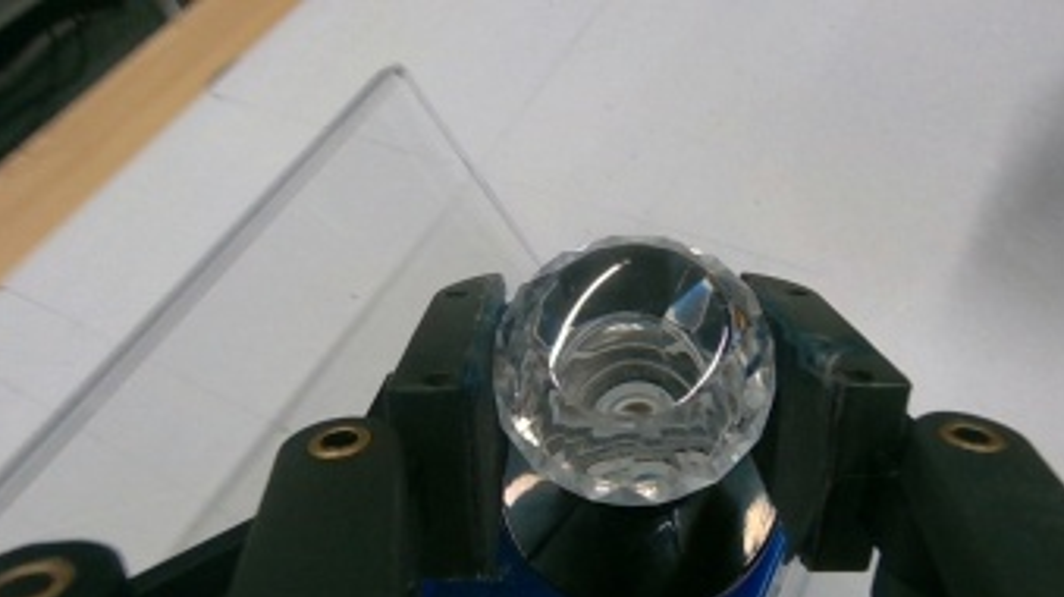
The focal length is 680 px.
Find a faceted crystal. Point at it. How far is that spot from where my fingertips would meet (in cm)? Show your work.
Where the fingertips would meet: pixel (617, 348), depth: about 10.8 cm
Faceted crystal: pixel (644, 435), depth: about 8.8 cm
Ahead = object depth - fingertip depth = 8.8 - 10.8 = -2.0 cm
Right of the fingertips: about 0.3 cm
Down from the fingertips: about 1.2 cm
Total distance = sqrt(ahead^2 + right^2 + down^2) = sqrt((-2.0)^2 + 0.3^2 + 1.2^2) = 2.4 cm
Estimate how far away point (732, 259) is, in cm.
22.8
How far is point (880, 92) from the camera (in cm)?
25.9
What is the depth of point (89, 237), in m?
0.274
